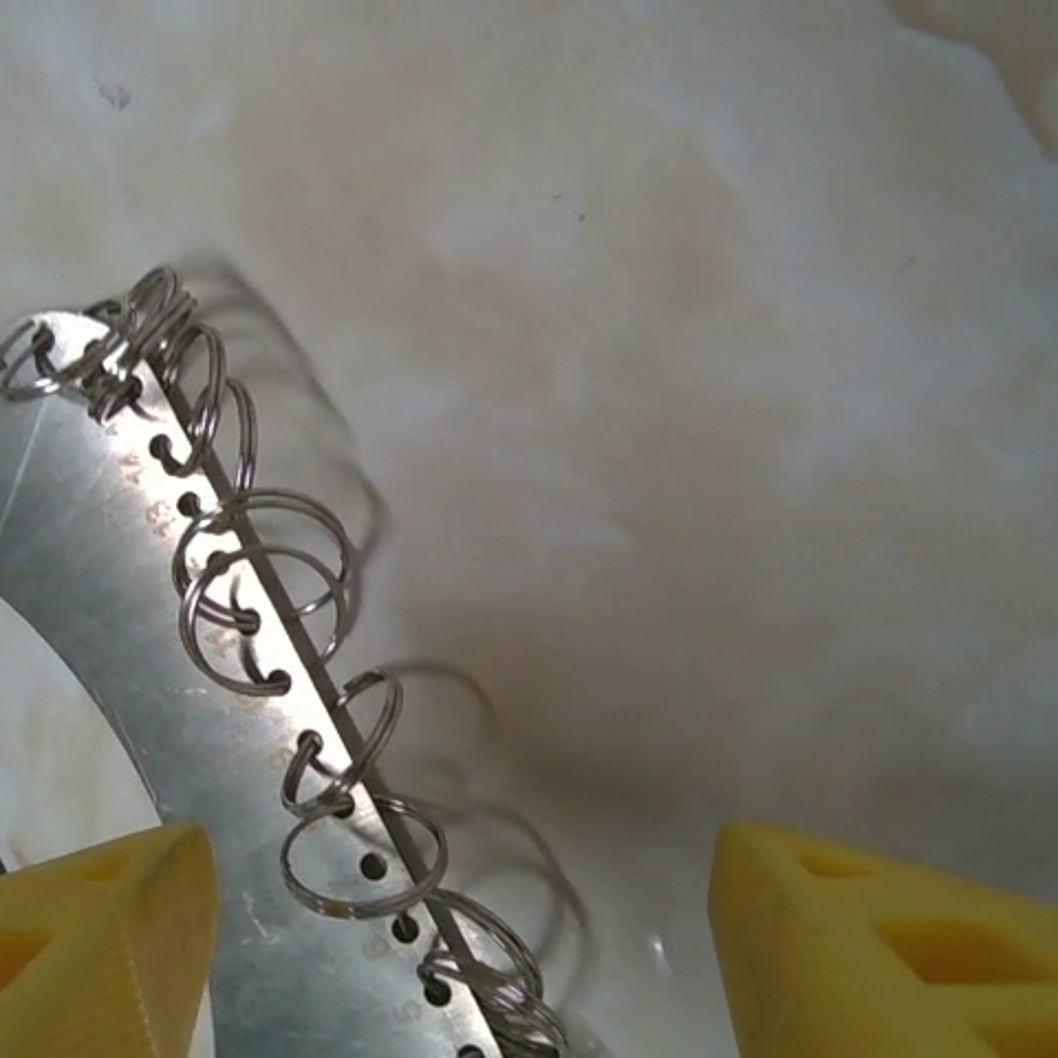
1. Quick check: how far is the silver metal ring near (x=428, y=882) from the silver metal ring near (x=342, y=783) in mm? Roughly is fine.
19 millimetres
